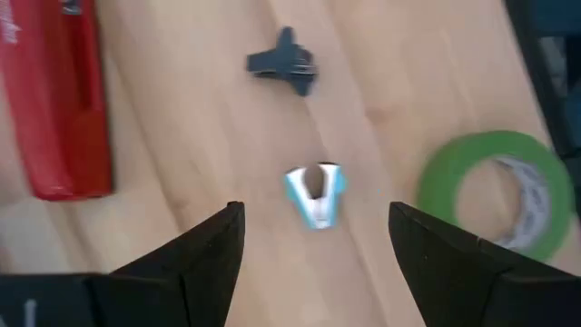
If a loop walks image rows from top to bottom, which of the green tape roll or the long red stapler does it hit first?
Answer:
the long red stapler
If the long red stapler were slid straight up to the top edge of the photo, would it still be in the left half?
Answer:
yes
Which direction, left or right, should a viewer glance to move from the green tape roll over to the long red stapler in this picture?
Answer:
left
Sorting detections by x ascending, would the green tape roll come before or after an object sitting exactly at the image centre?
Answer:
after
